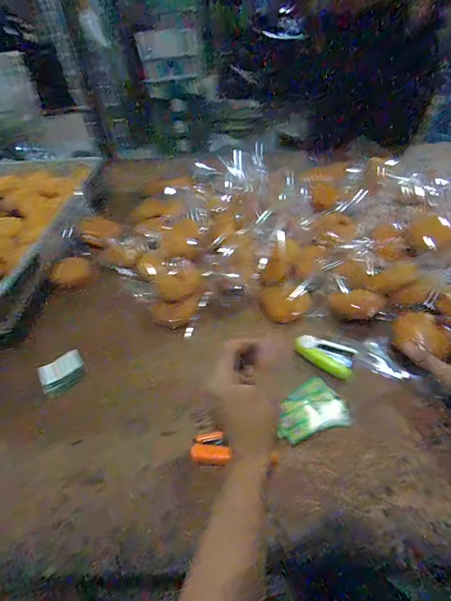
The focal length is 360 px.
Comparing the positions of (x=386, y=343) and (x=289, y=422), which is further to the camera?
(x=386, y=343)

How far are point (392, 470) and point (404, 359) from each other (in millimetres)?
160

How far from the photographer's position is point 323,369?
21.08 inches

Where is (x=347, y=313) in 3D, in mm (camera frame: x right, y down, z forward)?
(197, 21, 573)

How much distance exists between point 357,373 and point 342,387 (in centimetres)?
3.0

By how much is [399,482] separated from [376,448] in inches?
1.84

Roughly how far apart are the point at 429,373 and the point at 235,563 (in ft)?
1.09

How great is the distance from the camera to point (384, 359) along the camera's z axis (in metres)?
0.52

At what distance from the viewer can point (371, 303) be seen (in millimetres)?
556

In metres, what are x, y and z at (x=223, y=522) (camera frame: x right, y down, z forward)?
(-0.002, 0.227, 0.364)

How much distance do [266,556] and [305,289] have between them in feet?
1.25

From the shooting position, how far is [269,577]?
339 millimetres

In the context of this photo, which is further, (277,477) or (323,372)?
(323,372)

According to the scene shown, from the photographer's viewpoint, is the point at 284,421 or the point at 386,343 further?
the point at 386,343

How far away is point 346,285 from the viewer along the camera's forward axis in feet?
1.91

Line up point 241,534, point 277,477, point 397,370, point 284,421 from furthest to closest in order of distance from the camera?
point 397,370
point 284,421
point 277,477
point 241,534

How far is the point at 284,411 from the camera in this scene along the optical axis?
468 millimetres

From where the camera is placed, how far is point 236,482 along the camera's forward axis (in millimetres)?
392

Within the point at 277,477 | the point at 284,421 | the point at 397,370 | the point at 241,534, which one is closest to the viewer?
the point at 241,534

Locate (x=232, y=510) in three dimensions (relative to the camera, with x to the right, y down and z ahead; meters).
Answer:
(0.007, 0.221, 0.373)

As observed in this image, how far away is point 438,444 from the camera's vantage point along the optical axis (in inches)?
16.82

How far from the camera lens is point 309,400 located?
0.49 meters

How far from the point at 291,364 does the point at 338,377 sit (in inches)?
2.85
